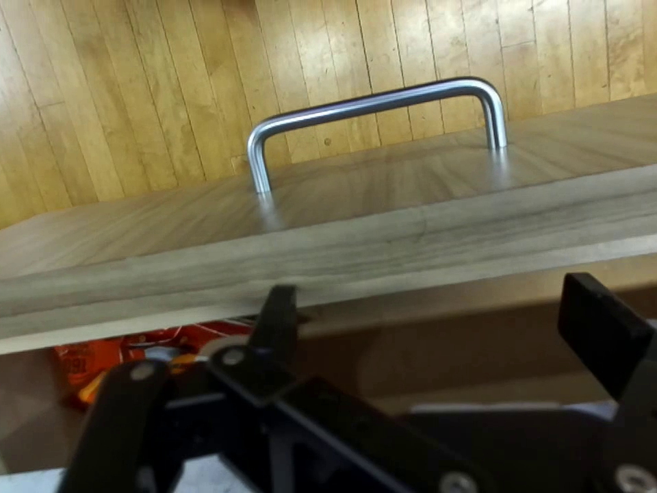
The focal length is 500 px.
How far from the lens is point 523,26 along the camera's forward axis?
86.7 centimetres

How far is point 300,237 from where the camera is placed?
6.19 inches

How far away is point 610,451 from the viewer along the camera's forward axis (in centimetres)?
7.6

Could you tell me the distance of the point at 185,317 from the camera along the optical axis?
0.555ft

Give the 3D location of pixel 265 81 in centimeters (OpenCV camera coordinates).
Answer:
(-11.6, -30.6, 93.1)

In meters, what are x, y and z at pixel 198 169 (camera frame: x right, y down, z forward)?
(-0.256, -0.152, 0.992)

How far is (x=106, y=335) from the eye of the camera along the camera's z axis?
17.5cm

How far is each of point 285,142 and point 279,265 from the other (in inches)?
32.57

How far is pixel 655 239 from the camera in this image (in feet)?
0.507

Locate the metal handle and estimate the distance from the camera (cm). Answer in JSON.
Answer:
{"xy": [370, 105], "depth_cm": 21.6}

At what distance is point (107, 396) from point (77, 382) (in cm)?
15.6

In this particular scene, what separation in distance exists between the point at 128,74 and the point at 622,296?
37.27 inches

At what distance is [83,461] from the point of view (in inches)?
3.31

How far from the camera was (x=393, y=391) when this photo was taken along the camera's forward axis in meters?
0.274

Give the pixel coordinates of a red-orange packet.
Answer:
(124, 346)

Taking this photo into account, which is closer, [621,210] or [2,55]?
[621,210]

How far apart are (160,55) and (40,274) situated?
2.887ft

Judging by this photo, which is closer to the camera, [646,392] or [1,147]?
[646,392]

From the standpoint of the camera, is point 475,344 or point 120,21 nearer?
point 475,344
